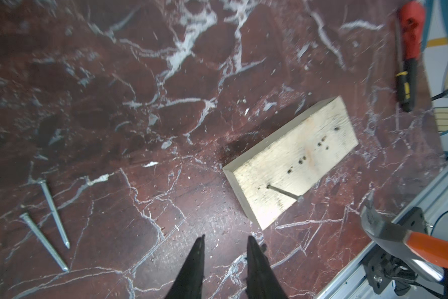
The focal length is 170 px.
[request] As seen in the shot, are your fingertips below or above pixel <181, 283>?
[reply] Above.
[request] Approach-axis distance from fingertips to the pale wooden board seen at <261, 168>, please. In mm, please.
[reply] 111 millimetres.
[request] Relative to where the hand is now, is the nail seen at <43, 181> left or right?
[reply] Left.
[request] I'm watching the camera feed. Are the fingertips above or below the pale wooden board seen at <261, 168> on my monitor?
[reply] Below.
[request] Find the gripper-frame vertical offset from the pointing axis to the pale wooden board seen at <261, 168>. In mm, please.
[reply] Down: 27 millimetres.
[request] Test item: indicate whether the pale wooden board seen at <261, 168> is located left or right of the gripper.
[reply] Right.
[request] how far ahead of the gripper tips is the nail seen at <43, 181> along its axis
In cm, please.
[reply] 7.0 centimetres.
